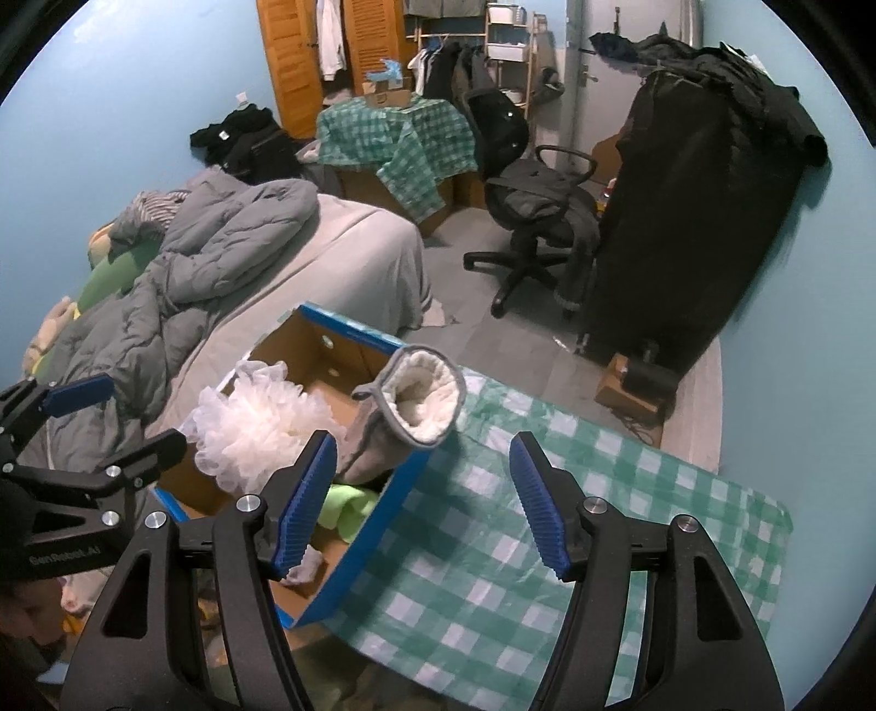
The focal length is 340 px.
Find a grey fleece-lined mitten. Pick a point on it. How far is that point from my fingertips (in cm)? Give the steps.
Where the fingertips would meet: at (426, 447), depth ≈ 12.9 cm
Grey fleece-lined mitten: at (411, 406), depth ≈ 30.5 cm
Ahead = object depth − fingertip depth = 30.5 − 12.9 = 17.6 cm
Right of the fingertips ≈ -1.2 cm
Down from the fingertips ≈ 1.0 cm
Total distance = √(ahead² + right² + down²) = √(17.6² + (-1.2)² + 1.0²) = 17.7 cm
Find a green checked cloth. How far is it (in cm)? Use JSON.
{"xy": [415, 146], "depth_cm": 133.7}
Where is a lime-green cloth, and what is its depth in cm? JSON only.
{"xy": [348, 507], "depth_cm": 33.1}
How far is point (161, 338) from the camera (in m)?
0.771
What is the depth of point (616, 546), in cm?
6.1
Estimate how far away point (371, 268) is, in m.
1.088
